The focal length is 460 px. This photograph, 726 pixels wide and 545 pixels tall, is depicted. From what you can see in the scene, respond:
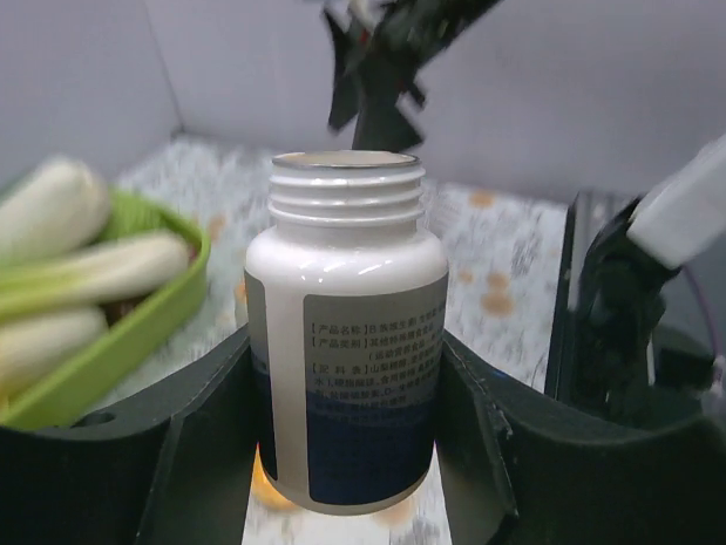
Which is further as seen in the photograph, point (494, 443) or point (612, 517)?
point (494, 443)

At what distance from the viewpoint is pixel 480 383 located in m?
0.093

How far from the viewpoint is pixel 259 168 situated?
0.789 metres

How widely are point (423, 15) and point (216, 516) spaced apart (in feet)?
1.312

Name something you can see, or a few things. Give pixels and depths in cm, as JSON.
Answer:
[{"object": "uncapped white pill bottle", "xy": [345, 369], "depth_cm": 9.9}]

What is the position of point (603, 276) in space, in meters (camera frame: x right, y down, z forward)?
(0.222, 0.003, 0.428)

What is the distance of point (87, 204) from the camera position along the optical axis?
42.9cm

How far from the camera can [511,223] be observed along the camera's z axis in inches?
26.01

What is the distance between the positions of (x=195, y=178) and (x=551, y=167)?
57.1 cm

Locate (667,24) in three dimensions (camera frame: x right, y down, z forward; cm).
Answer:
(35.6, -29.0, 54.4)

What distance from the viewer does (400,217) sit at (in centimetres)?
9.8

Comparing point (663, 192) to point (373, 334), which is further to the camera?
point (663, 192)

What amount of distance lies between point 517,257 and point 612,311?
0.576ft

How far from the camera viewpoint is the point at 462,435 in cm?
9.8

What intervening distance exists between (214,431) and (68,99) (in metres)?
0.763

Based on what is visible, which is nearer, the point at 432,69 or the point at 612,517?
the point at 612,517

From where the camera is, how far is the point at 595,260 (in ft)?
1.425

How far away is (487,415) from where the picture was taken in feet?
0.263
